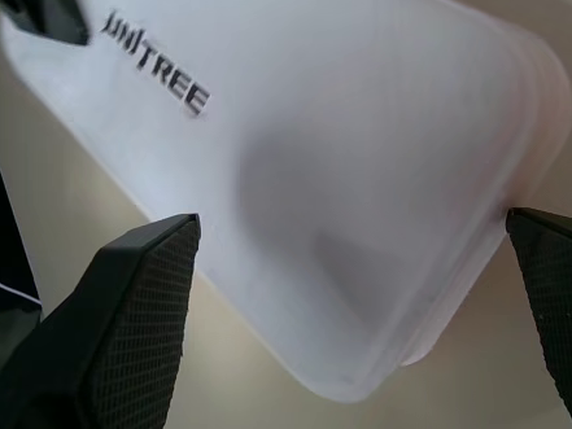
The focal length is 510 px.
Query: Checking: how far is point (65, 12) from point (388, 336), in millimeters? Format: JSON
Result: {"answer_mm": 137}
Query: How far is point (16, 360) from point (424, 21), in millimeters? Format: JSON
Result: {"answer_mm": 85}
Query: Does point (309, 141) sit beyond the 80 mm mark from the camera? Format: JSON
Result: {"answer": true}
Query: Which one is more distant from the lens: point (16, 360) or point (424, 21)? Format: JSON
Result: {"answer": "point (424, 21)"}
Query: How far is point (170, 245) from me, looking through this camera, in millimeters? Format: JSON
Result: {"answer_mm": 86}
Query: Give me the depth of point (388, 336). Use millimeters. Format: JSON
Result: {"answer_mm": 97}
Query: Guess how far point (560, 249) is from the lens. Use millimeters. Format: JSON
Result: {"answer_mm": 78}
